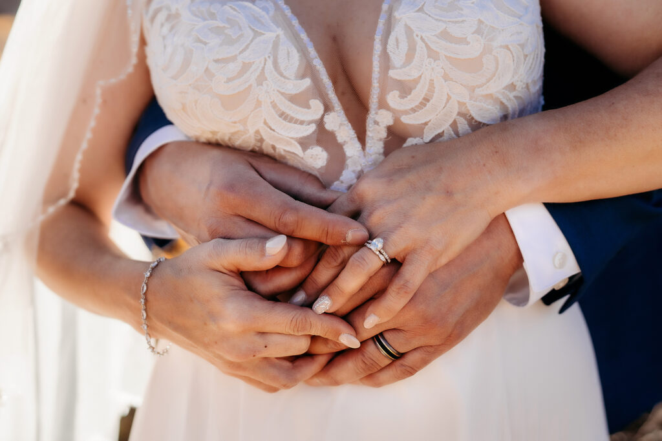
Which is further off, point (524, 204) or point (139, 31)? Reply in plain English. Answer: Depth comparison of point (524, 204) and point (139, 31): the farther is point (139, 31).
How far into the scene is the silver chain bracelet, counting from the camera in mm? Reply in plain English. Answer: The silver chain bracelet has a depth from the camera of 490 mm.
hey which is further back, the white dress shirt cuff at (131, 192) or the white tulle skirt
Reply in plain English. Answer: Out of the white dress shirt cuff at (131, 192) and the white tulle skirt, the one further from the camera is the white dress shirt cuff.
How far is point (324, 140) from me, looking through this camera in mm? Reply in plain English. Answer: Relative to the camera, point (324, 140) sits at a depth of 479 mm.
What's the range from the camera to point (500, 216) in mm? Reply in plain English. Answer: The distance between the lens and point (500, 216) is 462 mm.
